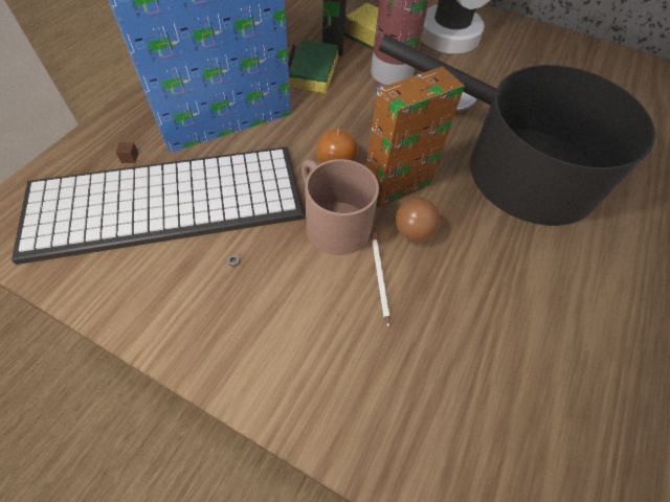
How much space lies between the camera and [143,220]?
0.547 m

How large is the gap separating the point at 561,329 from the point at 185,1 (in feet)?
1.905

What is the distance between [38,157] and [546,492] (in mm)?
766

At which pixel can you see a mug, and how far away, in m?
(339, 196), 0.579 m

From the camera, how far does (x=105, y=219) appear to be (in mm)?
544

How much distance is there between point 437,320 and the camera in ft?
1.657

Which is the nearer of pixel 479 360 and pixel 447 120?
pixel 479 360

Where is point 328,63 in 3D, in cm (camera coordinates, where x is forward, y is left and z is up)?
(72.4, 1.2, 32.0)

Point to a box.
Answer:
[410,132]

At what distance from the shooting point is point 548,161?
0.502 m

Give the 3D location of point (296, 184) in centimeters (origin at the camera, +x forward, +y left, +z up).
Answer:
(61.1, 5.5, 9.6)

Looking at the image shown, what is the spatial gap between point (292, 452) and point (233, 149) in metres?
0.433

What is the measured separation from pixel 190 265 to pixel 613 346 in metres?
0.518

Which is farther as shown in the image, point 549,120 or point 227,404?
point 549,120

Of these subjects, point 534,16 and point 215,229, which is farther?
point 534,16

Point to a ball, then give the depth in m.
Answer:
(418,219), 0.522 m

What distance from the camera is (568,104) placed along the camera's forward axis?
635 mm

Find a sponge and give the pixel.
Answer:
[313, 66]

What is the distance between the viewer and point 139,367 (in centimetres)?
46.1

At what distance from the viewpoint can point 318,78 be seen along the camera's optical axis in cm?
70.0

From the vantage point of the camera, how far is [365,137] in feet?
2.195
